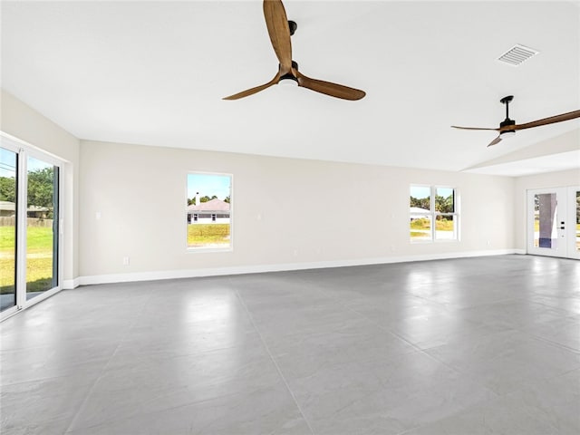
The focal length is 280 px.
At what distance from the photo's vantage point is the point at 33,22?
2.40 metres

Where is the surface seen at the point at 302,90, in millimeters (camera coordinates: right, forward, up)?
(169, 3904, 1761)

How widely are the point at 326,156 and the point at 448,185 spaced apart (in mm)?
4079

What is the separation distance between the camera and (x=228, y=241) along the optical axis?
19.6 feet

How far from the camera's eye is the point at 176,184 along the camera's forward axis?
5.48m

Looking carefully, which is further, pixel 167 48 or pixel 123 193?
pixel 123 193

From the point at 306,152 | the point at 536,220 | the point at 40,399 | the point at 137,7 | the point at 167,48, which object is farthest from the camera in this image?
the point at 536,220

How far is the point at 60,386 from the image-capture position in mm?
1963

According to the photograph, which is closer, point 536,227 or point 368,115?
point 368,115

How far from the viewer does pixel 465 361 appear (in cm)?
228

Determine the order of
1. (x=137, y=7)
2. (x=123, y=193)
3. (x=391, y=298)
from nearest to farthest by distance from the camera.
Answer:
(x=137, y=7) < (x=391, y=298) < (x=123, y=193)

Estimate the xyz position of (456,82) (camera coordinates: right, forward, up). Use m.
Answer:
(2.38, 4.05, 1.93)

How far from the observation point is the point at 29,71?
2.90 metres

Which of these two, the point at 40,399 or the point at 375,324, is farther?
the point at 375,324

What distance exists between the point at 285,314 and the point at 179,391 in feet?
5.68

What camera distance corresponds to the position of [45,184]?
4133 mm

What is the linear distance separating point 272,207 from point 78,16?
429 cm

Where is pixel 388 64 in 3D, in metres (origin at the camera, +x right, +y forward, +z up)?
(1.24, 3.56, 1.93)

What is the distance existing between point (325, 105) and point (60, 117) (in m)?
3.82

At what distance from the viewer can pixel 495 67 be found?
12.3 feet

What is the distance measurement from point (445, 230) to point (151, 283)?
772cm

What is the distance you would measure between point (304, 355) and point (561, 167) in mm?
9015

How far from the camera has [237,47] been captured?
296cm
